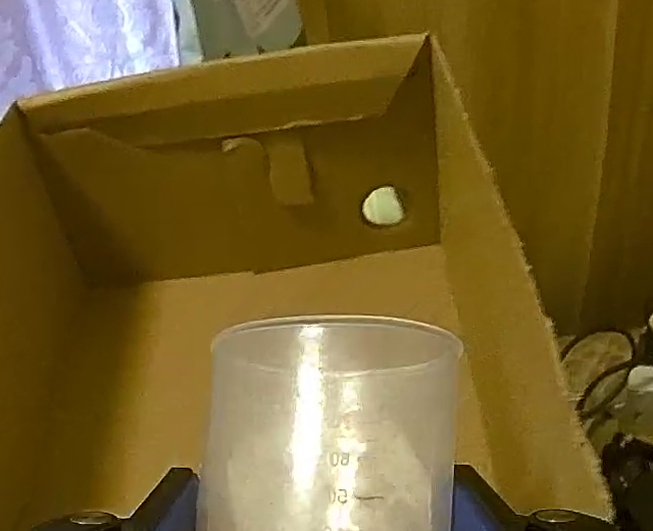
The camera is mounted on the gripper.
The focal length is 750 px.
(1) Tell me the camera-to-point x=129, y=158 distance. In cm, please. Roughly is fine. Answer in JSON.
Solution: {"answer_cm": 37}
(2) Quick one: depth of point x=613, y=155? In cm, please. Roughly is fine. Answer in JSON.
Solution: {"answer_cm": 77}
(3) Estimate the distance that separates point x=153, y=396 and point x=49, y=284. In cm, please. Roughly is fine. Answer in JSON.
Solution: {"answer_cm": 8}
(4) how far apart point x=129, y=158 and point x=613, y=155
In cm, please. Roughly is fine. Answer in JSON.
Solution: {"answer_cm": 57}
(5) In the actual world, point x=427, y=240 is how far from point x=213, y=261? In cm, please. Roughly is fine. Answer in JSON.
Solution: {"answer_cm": 12}
